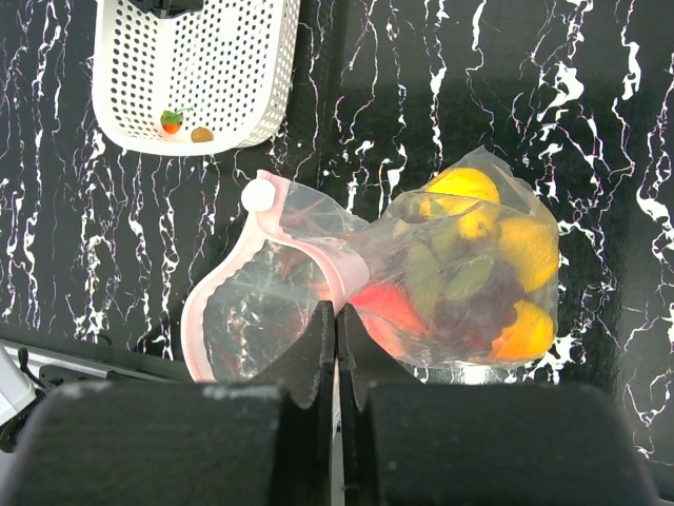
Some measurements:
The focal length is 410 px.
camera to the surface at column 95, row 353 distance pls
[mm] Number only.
604

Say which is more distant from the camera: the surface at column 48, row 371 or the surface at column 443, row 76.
surface at column 48, row 371

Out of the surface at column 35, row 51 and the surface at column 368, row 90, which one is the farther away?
surface at column 35, row 51

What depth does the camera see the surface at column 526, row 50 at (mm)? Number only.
407

